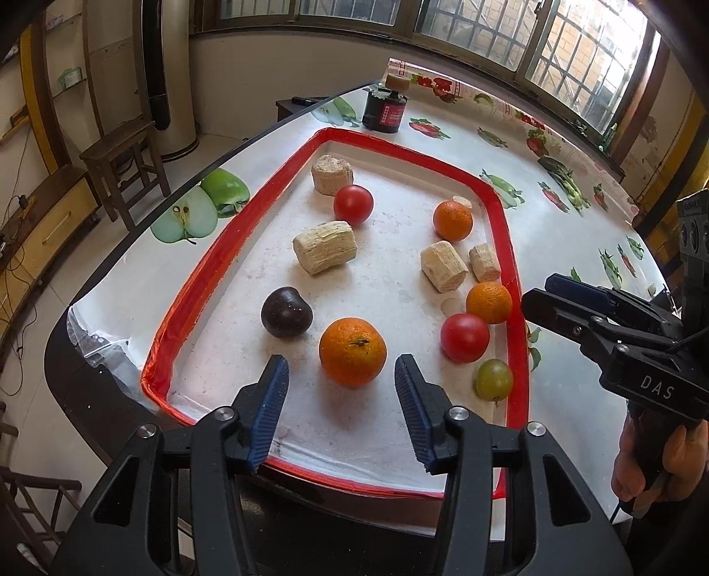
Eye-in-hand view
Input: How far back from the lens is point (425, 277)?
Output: about 20.2 centimeters
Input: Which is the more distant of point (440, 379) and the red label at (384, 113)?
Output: the red label at (384, 113)
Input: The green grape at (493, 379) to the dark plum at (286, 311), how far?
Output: about 13.0 centimeters
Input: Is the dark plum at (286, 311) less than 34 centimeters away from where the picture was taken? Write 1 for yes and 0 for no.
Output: 1
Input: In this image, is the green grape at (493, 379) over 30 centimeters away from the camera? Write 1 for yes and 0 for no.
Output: 0
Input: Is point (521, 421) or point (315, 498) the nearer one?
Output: point (315, 498)
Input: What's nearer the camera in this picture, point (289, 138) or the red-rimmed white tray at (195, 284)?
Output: the red-rimmed white tray at (195, 284)
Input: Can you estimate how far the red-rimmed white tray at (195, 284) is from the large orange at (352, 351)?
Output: about 9.1 centimeters
